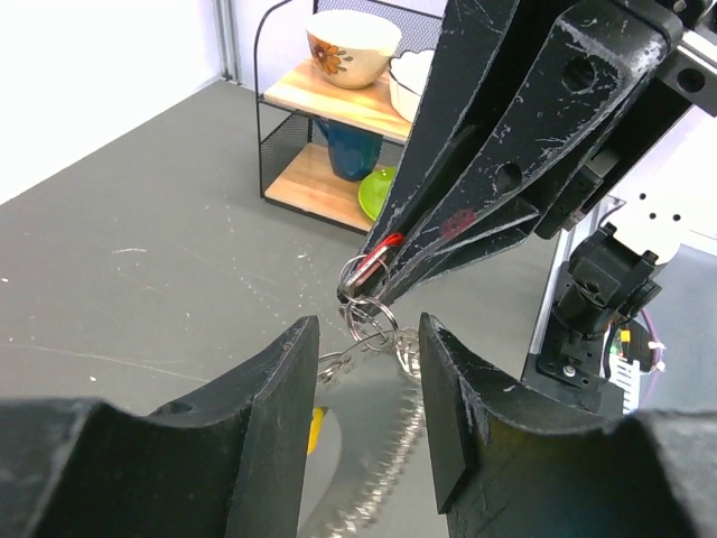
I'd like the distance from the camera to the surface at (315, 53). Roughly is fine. 53 cm.
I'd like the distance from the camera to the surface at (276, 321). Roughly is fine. 52 cm.
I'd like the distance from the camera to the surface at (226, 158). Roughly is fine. 71 cm.
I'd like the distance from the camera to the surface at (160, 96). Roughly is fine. 79 cm.
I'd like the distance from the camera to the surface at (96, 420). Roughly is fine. 4 cm.
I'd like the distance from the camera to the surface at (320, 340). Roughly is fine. 51 cm.
